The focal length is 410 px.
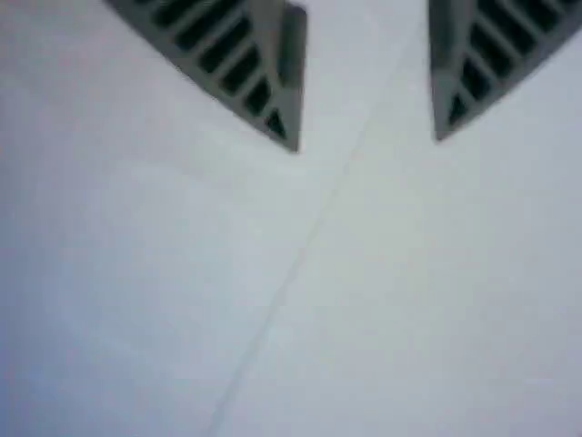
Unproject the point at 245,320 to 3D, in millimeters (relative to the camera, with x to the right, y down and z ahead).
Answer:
(-26, 57, 232)

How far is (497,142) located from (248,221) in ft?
0.464

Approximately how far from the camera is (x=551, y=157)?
0.225 metres

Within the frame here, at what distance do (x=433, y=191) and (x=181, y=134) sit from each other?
138 mm

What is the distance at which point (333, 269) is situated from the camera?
9.09 inches

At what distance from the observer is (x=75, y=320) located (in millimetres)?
223

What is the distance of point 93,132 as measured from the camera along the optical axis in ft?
0.673

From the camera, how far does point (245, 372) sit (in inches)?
9.41

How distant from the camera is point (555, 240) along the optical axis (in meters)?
0.234

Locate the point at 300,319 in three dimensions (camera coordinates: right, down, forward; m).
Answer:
(0.006, 0.057, 0.235)

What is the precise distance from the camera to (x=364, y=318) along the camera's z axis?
0.237m

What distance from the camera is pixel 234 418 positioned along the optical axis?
23.8 centimetres

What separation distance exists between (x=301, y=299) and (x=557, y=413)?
0.509 feet

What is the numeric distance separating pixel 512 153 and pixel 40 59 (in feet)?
0.802

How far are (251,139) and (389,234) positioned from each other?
3.62 inches

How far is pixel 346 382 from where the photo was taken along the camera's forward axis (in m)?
0.237

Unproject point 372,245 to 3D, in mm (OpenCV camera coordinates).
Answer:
(46, 15, 230)

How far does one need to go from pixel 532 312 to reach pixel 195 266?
192 millimetres
